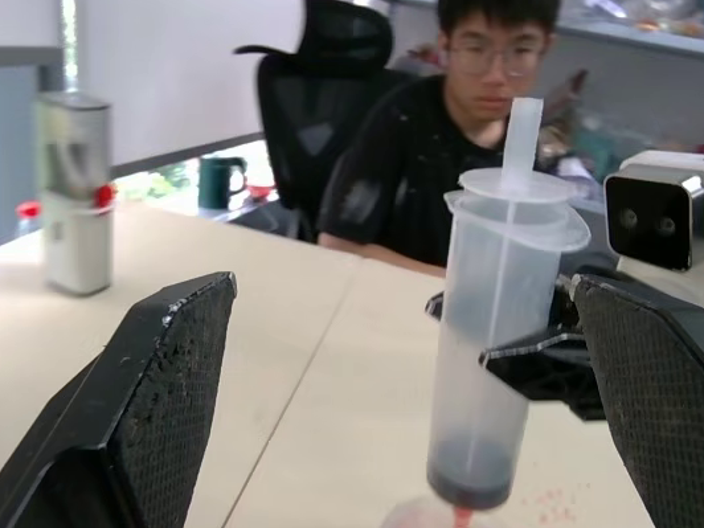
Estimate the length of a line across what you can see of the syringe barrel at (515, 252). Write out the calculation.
Real size ~ 17.3 cm
Edges: (497, 506), (526, 99)
Size in pixels = sqrt((526 - 497)**2 + (506 - 99)**2) = 408 px
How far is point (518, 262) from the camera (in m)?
0.187
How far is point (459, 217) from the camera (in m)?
0.198
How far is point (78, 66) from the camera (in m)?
0.928
